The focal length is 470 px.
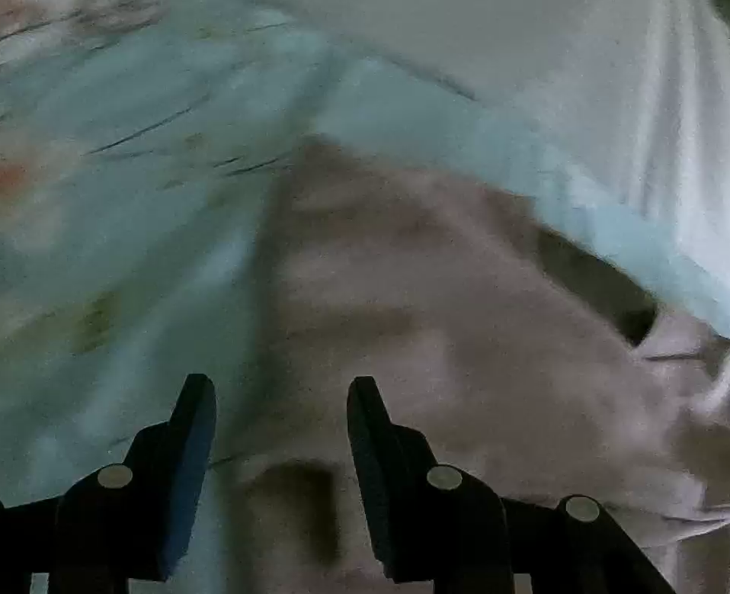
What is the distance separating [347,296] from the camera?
221mm

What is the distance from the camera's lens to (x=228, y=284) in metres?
0.202

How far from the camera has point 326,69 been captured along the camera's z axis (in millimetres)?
344

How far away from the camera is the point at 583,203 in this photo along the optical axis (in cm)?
42.1

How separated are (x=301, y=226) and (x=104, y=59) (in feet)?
0.614

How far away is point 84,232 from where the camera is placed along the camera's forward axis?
182 millimetres

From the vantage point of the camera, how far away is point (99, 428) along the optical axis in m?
0.140

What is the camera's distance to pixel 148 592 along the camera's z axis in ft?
0.381

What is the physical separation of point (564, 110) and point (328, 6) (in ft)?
0.830

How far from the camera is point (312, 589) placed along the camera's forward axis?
5.60 inches

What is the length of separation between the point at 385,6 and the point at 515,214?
0.709ft

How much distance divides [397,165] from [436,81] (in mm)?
163

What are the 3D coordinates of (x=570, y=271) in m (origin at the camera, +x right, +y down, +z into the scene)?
(0.165, -0.017, 0.351)

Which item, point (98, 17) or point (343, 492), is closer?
point (343, 492)

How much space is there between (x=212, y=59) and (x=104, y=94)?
9.2 cm

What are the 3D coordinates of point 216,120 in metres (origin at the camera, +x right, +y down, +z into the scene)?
(-0.089, -0.108, 0.261)

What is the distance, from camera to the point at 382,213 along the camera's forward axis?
0.861 feet

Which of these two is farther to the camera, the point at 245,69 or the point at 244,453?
the point at 245,69

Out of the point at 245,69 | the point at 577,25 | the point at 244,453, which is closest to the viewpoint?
the point at 244,453

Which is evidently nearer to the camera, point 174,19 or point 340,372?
point 340,372

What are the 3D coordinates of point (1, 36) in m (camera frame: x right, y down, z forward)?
(-0.235, -0.174, 0.206)

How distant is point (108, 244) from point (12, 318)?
57 millimetres

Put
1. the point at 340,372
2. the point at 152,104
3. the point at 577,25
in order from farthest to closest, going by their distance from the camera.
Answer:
the point at 577,25 > the point at 152,104 > the point at 340,372
